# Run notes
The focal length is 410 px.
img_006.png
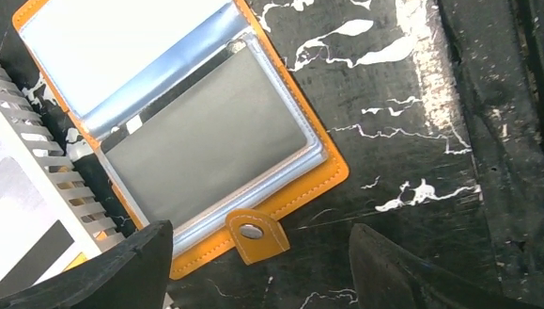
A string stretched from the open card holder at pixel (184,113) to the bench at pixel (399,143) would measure 98 mm.
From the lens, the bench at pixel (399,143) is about 182 mm away.
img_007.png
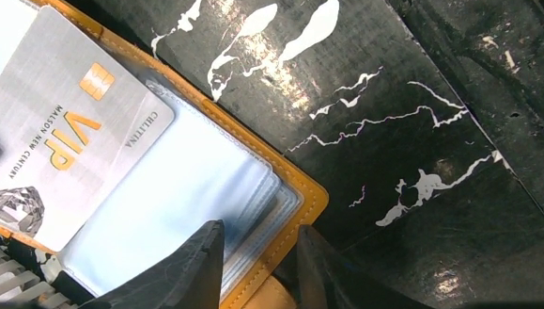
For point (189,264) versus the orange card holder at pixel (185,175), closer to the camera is point (189,264).
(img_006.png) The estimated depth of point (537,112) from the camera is 178 mm.
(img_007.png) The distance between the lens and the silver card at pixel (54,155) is 151 mm.
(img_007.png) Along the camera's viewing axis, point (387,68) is 132 mm out.
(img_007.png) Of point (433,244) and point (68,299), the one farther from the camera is point (68,299).
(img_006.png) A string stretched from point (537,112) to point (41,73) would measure 233 mm.
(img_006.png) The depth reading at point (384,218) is 185 mm.
